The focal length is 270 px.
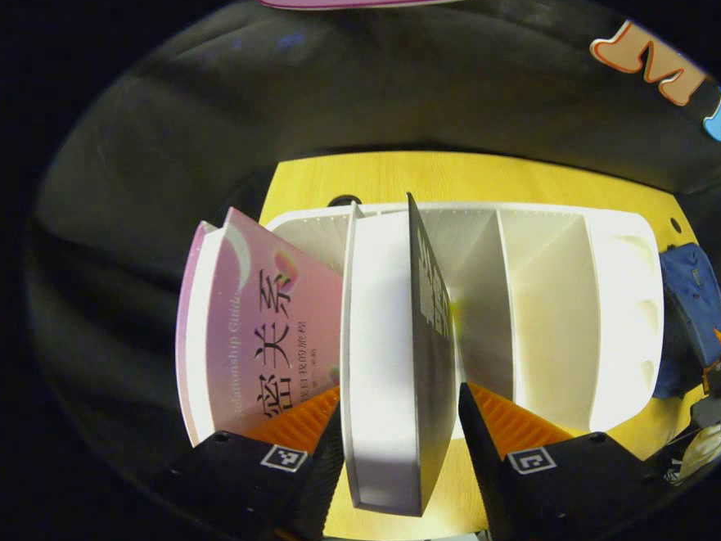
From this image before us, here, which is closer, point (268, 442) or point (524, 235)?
point (268, 442)

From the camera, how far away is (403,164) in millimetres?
401

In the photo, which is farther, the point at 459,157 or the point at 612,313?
the point at 459,157

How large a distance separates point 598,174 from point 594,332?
1.728 feet

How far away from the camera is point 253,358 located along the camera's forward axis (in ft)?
0.342

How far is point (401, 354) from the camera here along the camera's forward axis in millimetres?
83

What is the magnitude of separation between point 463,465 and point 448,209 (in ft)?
1.116

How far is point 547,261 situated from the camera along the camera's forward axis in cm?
21.4

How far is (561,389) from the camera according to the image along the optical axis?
0.178m

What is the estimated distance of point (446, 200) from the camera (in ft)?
1.217

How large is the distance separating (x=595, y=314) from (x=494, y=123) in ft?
1.162

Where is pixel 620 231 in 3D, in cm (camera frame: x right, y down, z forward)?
(21.8, -4.4, 13.8)

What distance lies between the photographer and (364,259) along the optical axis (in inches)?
4.05

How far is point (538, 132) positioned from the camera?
1.007 feet

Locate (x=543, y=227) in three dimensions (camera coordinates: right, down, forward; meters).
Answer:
(0.148, -0.043, 0.175)

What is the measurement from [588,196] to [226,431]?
62.6 cm

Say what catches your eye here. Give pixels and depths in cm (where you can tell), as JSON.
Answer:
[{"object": "schoolbag", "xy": [693, 301]}, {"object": "white bookshelf", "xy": [559, 309], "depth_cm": 19.6}, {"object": "pink book", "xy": [255, 333], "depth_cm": 11.0}, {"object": "grey-covered book", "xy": [395, 375], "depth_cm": 8.1}]

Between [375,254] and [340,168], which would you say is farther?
[340,168]
